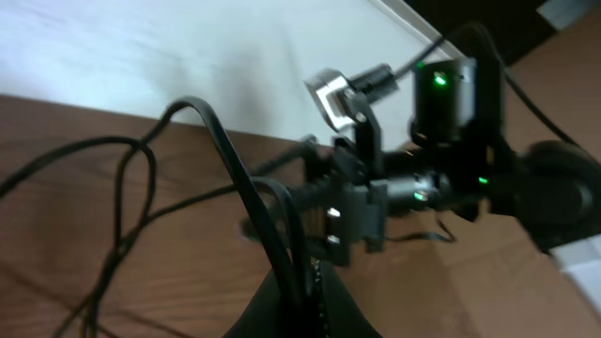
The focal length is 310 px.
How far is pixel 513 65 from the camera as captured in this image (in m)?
0.82

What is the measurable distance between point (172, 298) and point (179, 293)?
0.01m

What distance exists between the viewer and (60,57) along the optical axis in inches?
15.20

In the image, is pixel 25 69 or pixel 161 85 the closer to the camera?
pixel 25 69

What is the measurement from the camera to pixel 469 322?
0.85 meters

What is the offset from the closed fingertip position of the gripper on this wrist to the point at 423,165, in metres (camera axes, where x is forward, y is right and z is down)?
(0.157, 0.100, -0.037)

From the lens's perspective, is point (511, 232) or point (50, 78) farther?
point (511, 232)

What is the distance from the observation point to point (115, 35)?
0.39 m

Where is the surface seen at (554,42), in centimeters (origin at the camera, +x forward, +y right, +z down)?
(76.2, 63.5, -32.0)

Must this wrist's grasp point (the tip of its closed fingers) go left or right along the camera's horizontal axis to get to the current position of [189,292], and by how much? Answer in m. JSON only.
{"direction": "left", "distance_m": 0.157}

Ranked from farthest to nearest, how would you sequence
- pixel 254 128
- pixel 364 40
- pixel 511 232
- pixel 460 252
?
pixel 460 252
pixel 511 232
pixel 254 128
pixel 364 40

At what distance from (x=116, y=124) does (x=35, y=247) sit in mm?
216

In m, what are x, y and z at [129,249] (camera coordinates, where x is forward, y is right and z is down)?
(0.401, -0.230, 0.106)

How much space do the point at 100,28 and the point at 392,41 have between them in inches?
18.79

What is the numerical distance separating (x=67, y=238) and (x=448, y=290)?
90.6 cm

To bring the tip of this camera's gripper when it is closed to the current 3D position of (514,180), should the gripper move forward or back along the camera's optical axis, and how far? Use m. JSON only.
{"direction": "forward", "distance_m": 0.122}

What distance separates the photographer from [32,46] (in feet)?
1.19

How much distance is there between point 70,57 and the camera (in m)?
0.39

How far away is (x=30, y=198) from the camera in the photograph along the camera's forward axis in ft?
1.18

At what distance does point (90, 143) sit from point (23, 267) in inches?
7.31

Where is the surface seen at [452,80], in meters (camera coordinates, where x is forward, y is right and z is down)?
(0.238, 0.117, -0.070)

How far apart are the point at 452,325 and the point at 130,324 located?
76.8cm

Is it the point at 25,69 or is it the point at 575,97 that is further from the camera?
the point at 575,97

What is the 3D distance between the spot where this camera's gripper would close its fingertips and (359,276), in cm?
61.3

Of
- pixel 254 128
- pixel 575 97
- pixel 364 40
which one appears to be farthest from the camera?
pixel 575 97

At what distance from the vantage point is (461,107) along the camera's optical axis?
0.24 m

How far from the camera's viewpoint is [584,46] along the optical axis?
2.367 feet
